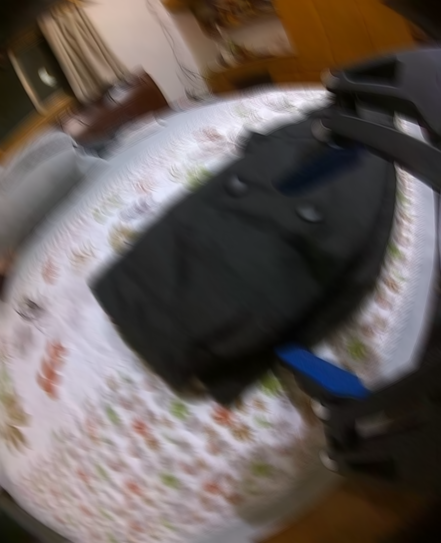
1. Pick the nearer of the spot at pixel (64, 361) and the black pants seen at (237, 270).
The black pants seen at (237, 270)
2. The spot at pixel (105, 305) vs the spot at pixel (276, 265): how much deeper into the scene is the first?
Roughly 25 millimeters
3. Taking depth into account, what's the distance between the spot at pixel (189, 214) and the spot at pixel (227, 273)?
Roughly 79 millimeters
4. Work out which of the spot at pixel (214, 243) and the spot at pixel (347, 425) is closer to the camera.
The spot at pixel (347, 425)
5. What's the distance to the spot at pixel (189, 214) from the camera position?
Roughly 174 millimeters
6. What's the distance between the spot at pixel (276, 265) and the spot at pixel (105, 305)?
Roughly 129 millimeters
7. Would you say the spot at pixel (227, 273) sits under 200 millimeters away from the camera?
Yes
